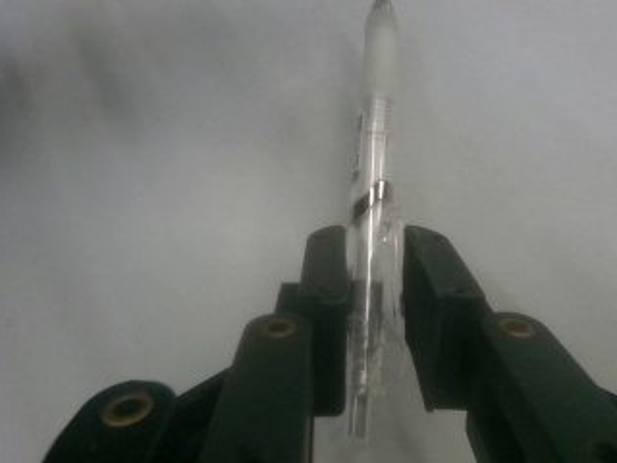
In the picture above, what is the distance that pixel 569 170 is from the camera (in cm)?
14.0

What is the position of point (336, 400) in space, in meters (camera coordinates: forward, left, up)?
(0.074, -0.005, -0.030)

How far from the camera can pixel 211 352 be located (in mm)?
124

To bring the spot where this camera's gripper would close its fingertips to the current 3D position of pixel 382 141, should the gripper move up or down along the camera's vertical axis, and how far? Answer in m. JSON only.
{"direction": "up", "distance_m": 0.028}

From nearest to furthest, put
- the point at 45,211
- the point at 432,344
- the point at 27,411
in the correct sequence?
1. the point at 432,344
2. the point at 27,411
3. the point at 45,211

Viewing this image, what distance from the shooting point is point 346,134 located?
0.511 ft

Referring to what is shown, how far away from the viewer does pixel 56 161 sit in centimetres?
16.2

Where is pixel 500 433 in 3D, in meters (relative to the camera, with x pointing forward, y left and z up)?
(0.058, -0.028, -0.029)

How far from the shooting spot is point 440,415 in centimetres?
11.0

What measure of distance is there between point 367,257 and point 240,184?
3.02 inches

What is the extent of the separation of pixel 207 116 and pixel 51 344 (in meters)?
0.094

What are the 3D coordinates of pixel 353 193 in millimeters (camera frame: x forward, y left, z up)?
(95, -10, 9)

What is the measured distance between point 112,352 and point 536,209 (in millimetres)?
141

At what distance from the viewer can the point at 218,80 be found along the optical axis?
0.173m

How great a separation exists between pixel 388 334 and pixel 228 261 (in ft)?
0.228

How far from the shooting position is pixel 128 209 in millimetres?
149

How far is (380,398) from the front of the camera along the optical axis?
11.0 centimetres

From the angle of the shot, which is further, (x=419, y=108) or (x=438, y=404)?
(x=419, y=108)

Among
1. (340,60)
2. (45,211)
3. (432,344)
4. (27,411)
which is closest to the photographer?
(432,344)

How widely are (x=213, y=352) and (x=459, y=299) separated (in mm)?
81

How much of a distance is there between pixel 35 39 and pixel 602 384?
0.253 meters

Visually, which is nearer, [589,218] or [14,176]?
[589,218]

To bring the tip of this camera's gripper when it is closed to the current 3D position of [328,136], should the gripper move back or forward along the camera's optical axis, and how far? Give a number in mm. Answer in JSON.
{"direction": "forward", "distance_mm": 45}

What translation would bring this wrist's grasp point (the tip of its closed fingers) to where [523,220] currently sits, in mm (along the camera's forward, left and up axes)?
(22, -54, 10)

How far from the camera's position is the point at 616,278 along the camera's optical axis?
0.122 metres

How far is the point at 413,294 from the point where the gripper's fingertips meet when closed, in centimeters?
3.1

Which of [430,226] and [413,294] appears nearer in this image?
[413,294]
